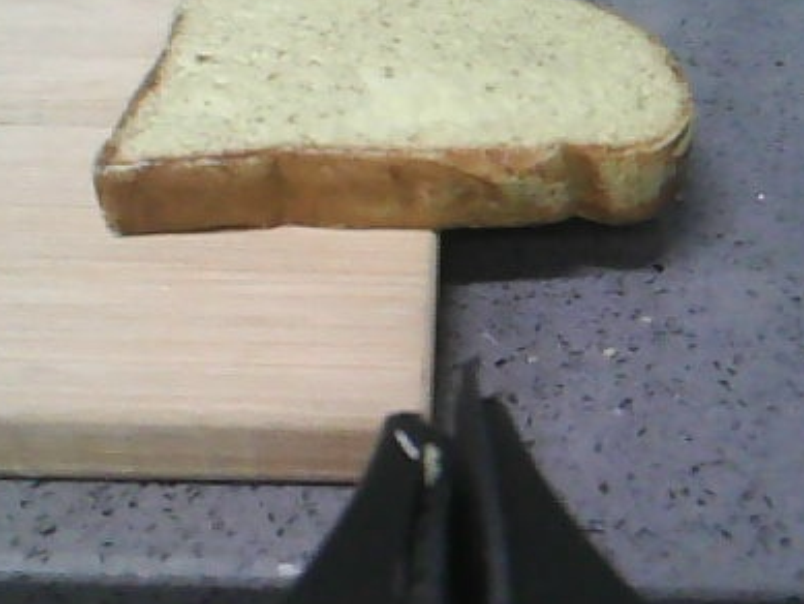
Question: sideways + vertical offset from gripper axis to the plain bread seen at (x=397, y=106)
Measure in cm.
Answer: Left 1.2 centimetres, up 0.6 centimetres

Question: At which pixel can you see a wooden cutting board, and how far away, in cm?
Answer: (x=25, y=255), 22.5 centimetres

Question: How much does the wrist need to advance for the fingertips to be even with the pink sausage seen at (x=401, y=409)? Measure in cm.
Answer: No pink sausage in this image

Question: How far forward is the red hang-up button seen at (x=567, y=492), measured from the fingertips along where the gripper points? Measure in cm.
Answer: Not in the image

